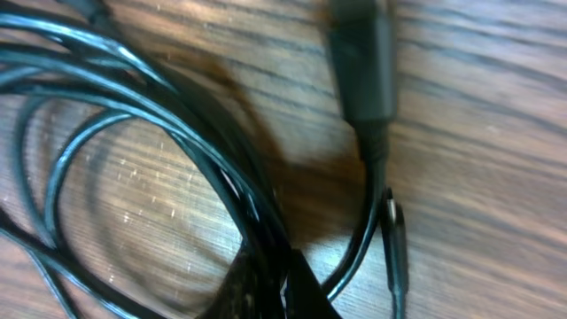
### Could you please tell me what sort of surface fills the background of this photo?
A brown wooden surface

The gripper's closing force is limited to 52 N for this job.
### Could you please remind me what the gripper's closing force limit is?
52 N

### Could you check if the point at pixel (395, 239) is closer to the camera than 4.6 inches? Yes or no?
yes

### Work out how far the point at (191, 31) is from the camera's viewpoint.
3.4 inches

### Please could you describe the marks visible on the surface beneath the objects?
It has a streaky grain with many short, pale flecks.

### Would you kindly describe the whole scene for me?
A dark cable lies in loose loops on a brown surface, gathered into a bundle that runs down towards the bottom of the view. To the right are a thicker dark connector and a slimmer dark end piece. The picture is a close-up and rather blurry in places.

